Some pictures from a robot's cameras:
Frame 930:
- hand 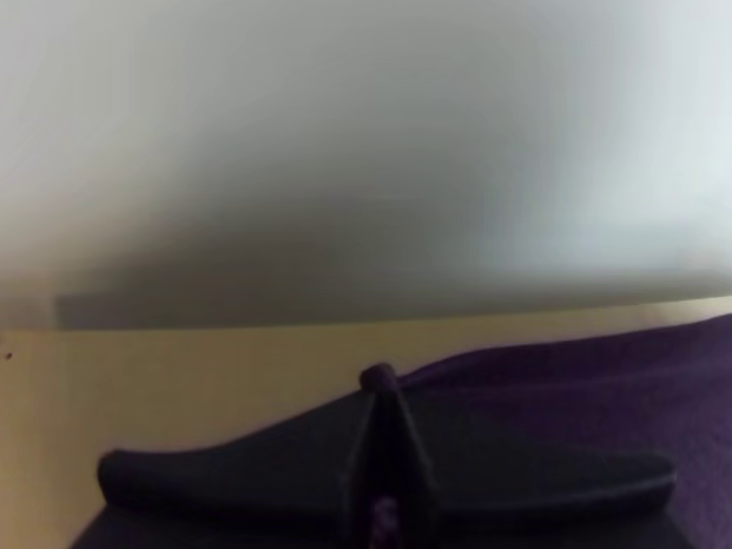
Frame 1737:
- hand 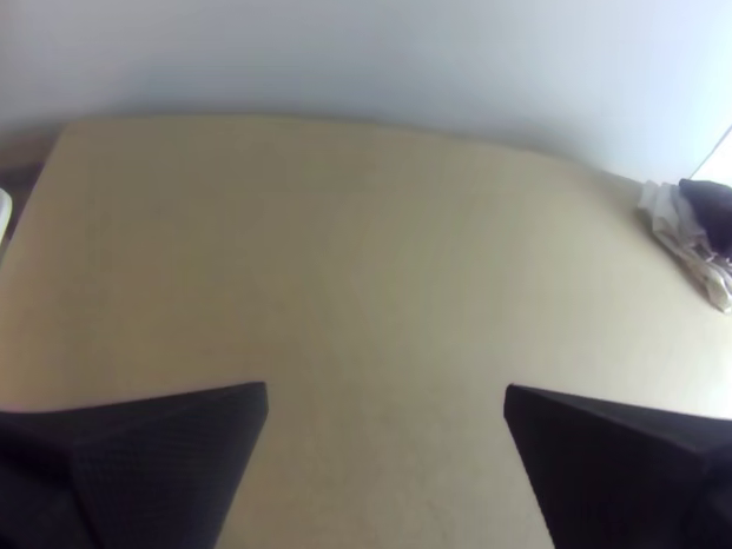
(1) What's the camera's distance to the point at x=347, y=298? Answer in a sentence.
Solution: The distance between the lens and the point at x=347, y=298 is 0.39m.
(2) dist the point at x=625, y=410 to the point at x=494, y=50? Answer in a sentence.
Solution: The actual distance between the point at x=625, y=410 and the point at x=494, y=50 is close to 0.70m.
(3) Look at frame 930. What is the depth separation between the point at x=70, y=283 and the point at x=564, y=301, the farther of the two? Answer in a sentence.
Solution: The depth of the point at x=564, y=301 minus the depth of the point at x=70, y=283 comes out to 0.10m.
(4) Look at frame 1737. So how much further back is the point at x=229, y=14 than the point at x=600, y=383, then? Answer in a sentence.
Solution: Seen from the camera, the point at x=229, y=14 lies further off than the point at x=600, y=383 by about 0.08m.
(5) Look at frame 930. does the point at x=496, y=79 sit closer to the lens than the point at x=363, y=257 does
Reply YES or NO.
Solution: YES
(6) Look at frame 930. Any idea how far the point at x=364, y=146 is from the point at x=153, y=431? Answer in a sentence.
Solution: The point at x=153, y=431 lies at a distance from the point at x=364, y=146 of about 0.26m.
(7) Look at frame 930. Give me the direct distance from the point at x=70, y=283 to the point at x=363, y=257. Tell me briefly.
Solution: Straight-line distance, the point at x=70, y=283 to the point at x=363, y=257: 0.33m.
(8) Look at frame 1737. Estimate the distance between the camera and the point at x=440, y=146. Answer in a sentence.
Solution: The camera sees the point at x=440, y=146 at a depth of 0.59m.
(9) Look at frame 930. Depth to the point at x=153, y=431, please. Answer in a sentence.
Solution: The point at x=153, y=431 sits 0.22m from the camera.
